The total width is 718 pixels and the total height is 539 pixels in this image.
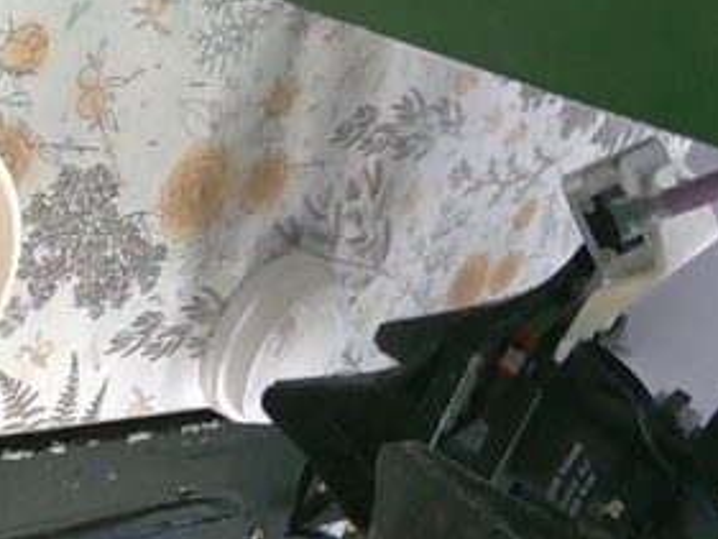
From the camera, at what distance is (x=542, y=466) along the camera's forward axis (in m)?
0.430

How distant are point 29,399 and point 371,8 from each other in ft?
0.657

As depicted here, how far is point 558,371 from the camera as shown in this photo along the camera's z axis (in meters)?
0.427

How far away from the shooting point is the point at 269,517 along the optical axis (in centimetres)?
61.2

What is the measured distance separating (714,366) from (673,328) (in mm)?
42

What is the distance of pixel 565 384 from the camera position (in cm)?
43.1

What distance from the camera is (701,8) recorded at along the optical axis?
26.2 centimetres

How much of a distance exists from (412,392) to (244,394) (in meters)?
0.139

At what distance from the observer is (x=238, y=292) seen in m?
0.506

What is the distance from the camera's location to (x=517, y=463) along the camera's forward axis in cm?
42.9

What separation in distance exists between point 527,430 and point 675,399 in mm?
56

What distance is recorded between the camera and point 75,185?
15.68 inches

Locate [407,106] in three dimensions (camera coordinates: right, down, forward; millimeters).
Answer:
(20, -78, 549)

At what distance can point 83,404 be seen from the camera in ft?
1.492

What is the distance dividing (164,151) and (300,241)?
11.3 centimetres

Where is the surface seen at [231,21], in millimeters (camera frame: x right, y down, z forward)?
(-50, -95, 428)

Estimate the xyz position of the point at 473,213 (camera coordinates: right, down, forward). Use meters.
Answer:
(0.060, -0.031, 0.647)

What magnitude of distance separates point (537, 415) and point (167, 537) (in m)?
0.213
